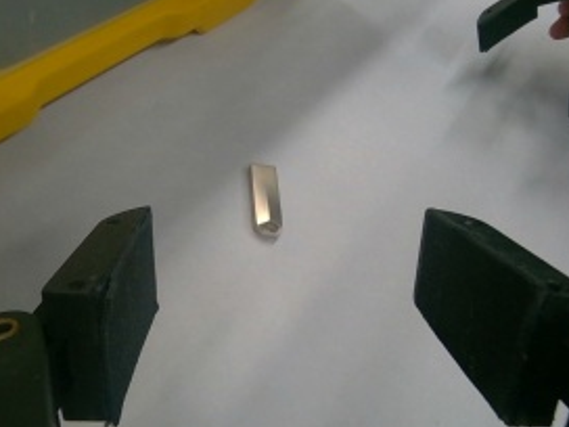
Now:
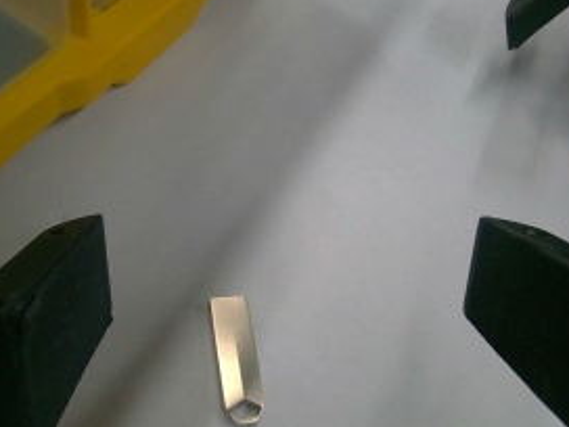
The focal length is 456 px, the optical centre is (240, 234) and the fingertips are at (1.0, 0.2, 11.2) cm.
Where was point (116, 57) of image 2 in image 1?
[204, 7]
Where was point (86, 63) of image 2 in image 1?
[185, 5]
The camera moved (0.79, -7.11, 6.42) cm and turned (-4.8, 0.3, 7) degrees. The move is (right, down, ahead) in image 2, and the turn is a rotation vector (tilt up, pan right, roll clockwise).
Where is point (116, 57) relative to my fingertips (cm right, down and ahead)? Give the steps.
Match in image 1: (204, 7)
Lens distortion: small
Corrected for the turn = (204, 7) rotated by (4.8, -0.3, -7) degrees = (169, -36)
Shift in y = -36 - 57 = -93 px
Pixels from centre = -36 - 234 = -270 px
Depth = (focal length · move down - pixels from centre · move ahead) / shift = (456 · (-7.11) - (-270) · 6.42) / (-93) = (-3242.16 - (-1733.4)) / (-93) = -1508.76 / (-93) = 16.2 cm
Right of the camera = (x - centre x) · depth / focal length = (116 - 240) · 16.2 / 456 = -4.4 cm
Down from the camera = (y - centre y) · depth / focal length = (57 - 234) · 16.2 / 456 = -6.3 cm
From the fingertips = (right, down, depth) - fingertips = (-4.4, -6.3, 16.2) - (1.0, 0.2, 11.2) = (-5.4, -6.5, 5.0) cm
Between the fingers? no
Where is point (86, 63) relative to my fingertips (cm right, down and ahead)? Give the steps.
Match in image 1: (185, 5)
Lens distortion: small
Corrected for the turn = (185, 5) rotated by (4.8, -0.3, -7) degrees = (149, -36)
Shift in y = -36 - 63 = -99 px
Pixels from centre = -36 - 234 = -270 px
Depth = (focal length · move down - pixels from centre · move ahead) / shift = (456 · (-7.11) - (-270) · 6.42) / (-99) = (-3242.16 - (-1733.4)) / (-99) = -1508.76 / (-99) = 15.2 cm
Right of the camera = (x - centre x) · depth / focal length = (86 - 240) · 15.2 / 456 = -5.1 cm
Down from the camera = (y - centre y) · depth / focal length = (63 - 234) · 15.2 / 456 = -5.7 cm
From the fingertips = (right, down, depth) - fingertips = (-5.1, -5.7, 15.2) - (1.0, 0.2, 11.2) = (-6.1, -5.9, 4.0) cm
Between the fingers? no
